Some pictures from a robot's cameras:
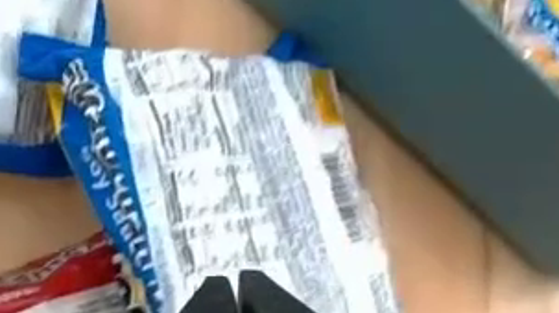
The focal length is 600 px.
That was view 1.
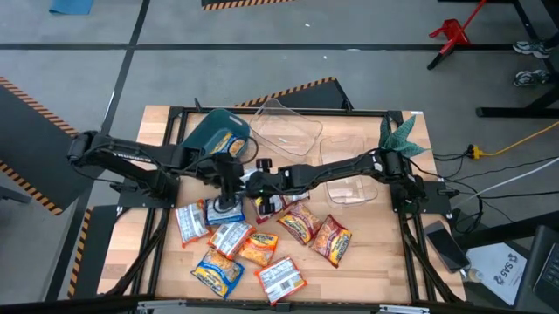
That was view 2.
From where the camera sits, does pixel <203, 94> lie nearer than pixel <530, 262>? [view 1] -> yep
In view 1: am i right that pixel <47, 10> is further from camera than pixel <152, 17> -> nope
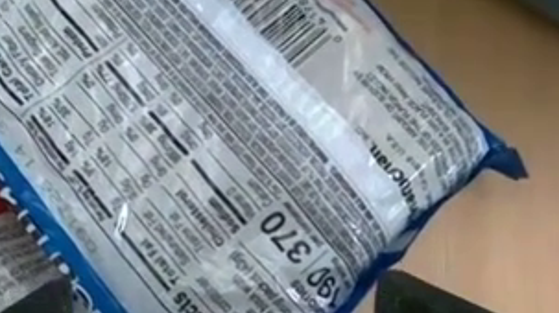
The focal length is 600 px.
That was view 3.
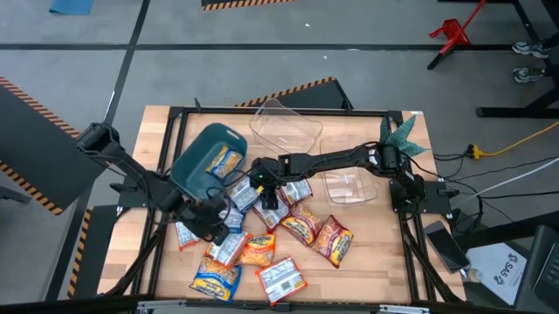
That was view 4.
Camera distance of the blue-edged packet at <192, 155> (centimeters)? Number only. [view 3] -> 12.1
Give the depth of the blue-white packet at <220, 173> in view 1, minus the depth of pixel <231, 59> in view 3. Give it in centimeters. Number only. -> 4.0
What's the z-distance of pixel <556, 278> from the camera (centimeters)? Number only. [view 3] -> 17.2
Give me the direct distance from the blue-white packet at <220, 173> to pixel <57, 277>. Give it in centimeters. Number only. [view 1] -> 5.3
